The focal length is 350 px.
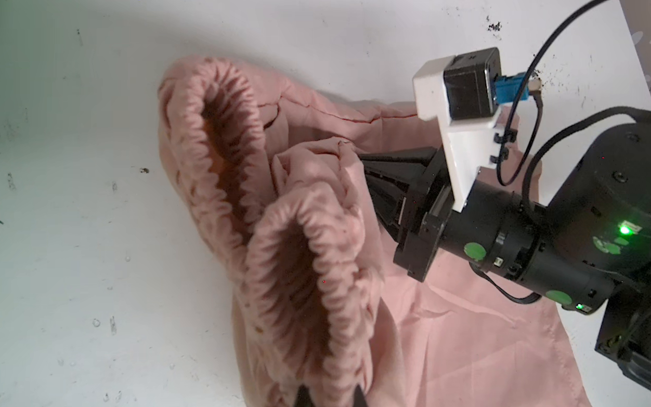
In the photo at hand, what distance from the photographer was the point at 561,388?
1.246ft

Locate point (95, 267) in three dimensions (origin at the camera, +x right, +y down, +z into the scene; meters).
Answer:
(-0.167, 0.043, 0.257)

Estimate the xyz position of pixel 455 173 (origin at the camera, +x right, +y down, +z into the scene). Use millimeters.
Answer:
(83, -18, 222)

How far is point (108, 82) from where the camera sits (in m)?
0.28

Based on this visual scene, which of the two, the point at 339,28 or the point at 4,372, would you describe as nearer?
the point at 4,372

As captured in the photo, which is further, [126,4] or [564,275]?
[126,4]

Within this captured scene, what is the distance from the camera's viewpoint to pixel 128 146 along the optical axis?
27.8cm

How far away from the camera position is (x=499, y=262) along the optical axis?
244 mm

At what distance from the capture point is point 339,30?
372 mm

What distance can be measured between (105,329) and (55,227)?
3.03 inches

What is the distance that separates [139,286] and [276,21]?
10.19 inches

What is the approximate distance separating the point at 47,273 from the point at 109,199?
0.06m

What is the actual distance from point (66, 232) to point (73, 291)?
1.57 inches

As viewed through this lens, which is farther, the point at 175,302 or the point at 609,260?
the point at 175,302

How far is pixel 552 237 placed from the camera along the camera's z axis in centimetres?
21.3

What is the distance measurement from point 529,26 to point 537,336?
39.6cm

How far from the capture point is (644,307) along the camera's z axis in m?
0.20

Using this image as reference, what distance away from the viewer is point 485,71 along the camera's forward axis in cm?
19.1

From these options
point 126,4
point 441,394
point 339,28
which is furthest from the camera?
point 339,28

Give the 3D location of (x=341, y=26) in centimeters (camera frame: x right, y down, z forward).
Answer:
(1.8, -17.9, 37.5)

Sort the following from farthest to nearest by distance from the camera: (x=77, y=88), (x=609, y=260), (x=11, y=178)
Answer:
(x=77, y=88) > (x=11, y=178) > (x=609, y=260)

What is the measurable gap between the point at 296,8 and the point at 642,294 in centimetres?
35.4

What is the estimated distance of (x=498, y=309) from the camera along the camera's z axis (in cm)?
36.2
